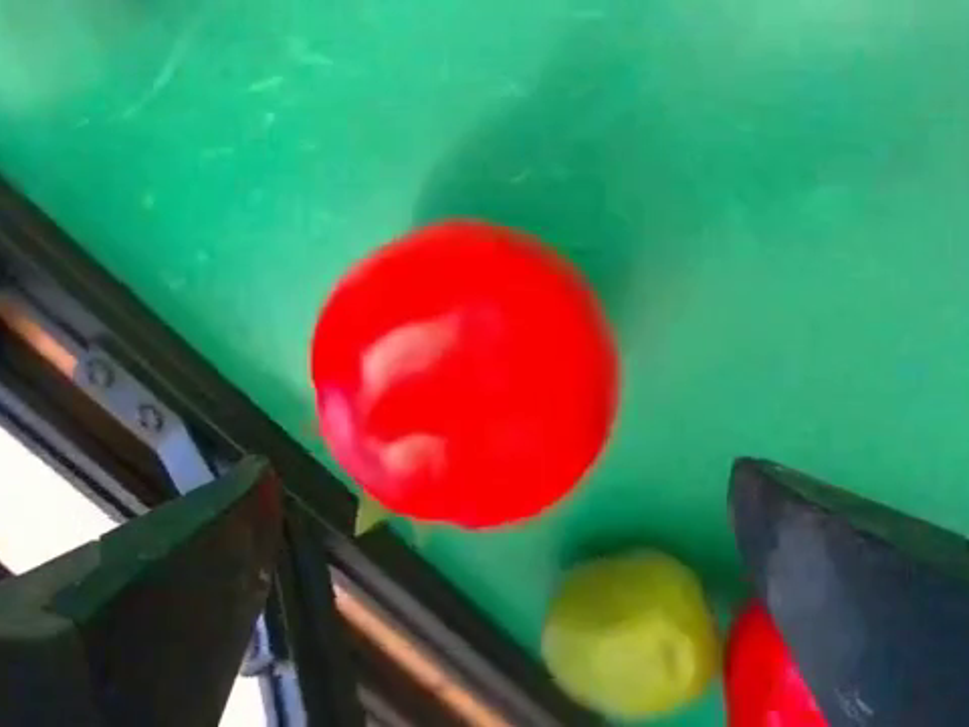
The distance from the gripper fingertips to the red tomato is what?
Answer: 0.9 in.
